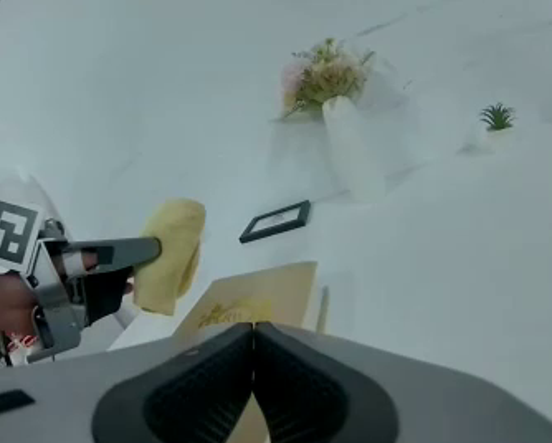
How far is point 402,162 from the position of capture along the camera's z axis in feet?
1.697

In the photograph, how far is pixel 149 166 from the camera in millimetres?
662

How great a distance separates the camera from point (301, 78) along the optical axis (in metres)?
0.391

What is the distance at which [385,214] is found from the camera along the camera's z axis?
40.5cm

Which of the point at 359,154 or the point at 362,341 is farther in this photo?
the point at 359,154

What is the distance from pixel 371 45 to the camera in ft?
1.406

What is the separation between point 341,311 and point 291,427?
0.195 m

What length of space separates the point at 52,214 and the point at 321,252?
3.787 ft

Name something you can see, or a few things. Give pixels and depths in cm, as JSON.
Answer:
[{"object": "cloth", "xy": [169, 253], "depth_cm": 28.3}, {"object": "book", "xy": [255, 293], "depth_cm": 26.8}]

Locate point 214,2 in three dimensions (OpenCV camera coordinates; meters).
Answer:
(-0.137, -0.505, 0.442)

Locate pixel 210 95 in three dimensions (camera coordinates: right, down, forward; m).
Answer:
(-0.155, -0.303, 0.540)

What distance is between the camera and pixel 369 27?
41.3 cm

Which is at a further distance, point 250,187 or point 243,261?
point 250,187

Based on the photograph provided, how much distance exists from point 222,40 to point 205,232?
0.510 m

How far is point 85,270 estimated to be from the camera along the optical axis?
20.5 centimetres

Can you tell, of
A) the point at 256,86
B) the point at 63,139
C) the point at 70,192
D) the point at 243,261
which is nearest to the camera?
the point at 243,261

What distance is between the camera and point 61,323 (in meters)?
0.181

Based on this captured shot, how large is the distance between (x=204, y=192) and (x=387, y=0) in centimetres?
63.2
